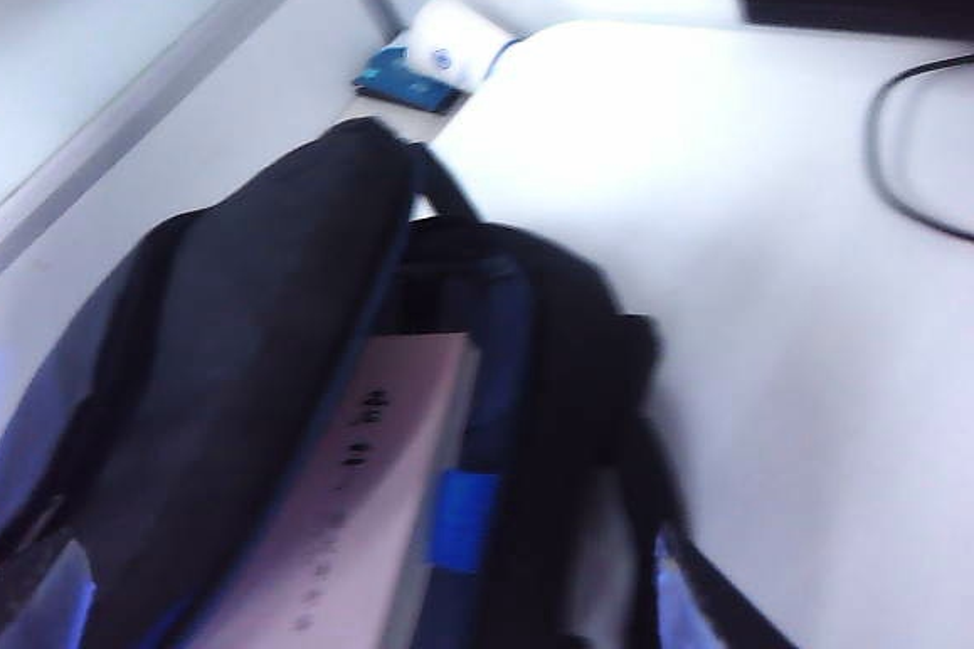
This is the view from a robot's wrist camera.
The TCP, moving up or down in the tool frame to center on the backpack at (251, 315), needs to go 11.0 cm down.
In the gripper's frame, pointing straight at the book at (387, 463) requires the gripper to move down.
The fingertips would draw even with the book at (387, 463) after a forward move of 19.1 cm.
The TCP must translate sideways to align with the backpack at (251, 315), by 7.6 cm to the left.
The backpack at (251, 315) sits 31.8 cm from the camera.
